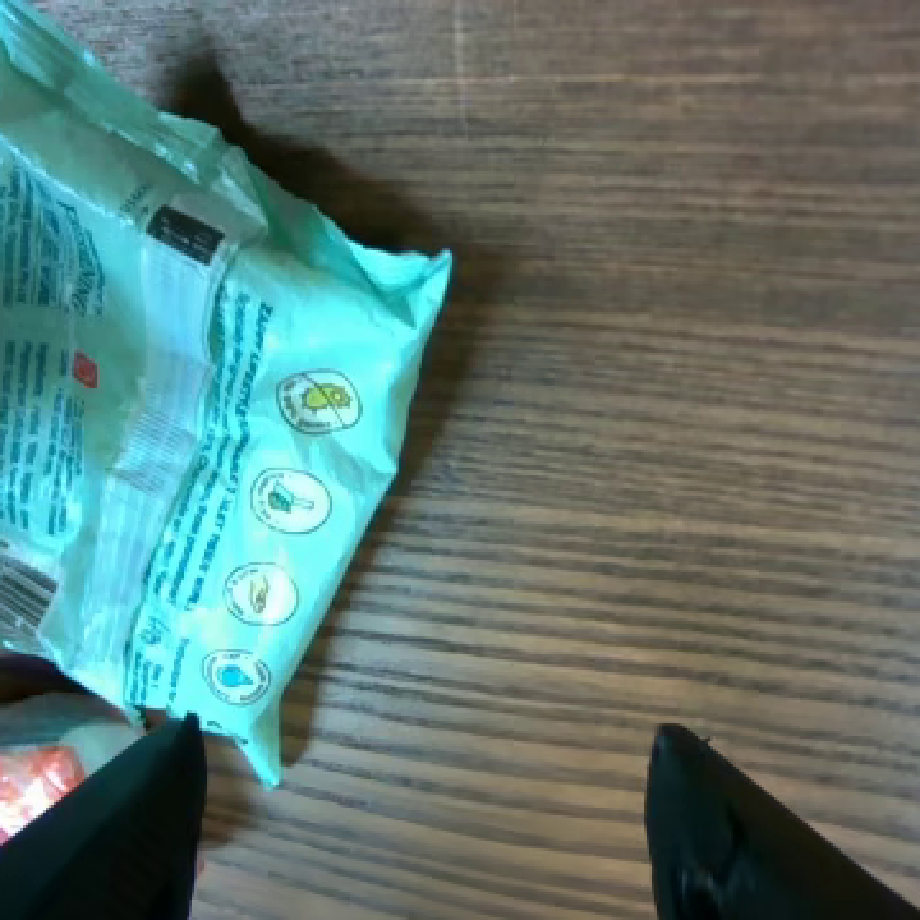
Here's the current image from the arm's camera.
> fingers -> the green packet at (203, 333): lateral, vertical, depth?
left by 3.2 cm, up by 3.8 cm, forward by 4.2 cm
